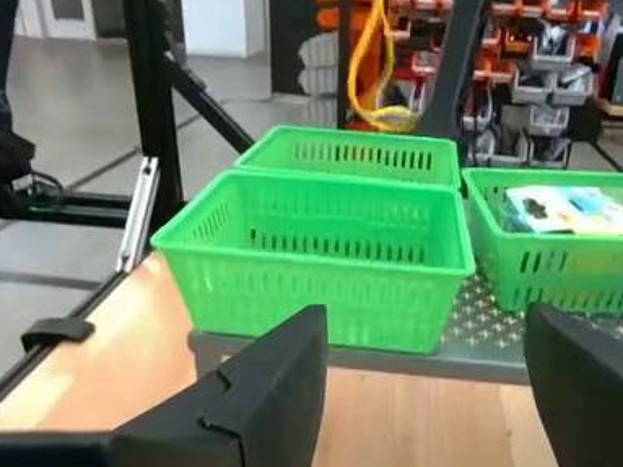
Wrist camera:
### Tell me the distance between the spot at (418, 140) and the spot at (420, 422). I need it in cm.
23.3 cm

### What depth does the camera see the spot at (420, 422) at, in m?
0.424 m

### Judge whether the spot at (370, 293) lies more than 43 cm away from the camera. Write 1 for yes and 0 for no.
0

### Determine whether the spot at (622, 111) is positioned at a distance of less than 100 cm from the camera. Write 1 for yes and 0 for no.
0

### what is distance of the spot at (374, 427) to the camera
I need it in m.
0.421 m

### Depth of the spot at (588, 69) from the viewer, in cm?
190.7 cm

